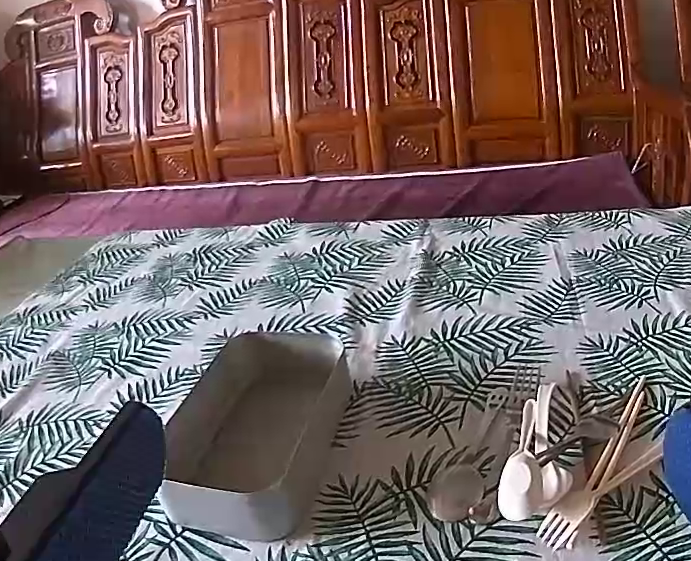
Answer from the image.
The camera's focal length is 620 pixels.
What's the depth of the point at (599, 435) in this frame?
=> 18.4 inches.
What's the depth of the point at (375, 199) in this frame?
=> 54.1 inches.
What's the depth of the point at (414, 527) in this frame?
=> 16.7 inches.
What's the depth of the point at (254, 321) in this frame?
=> 28.9 inches.
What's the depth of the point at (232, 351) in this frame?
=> 23.4 inches.
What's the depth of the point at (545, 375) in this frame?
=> 21.9 inches.
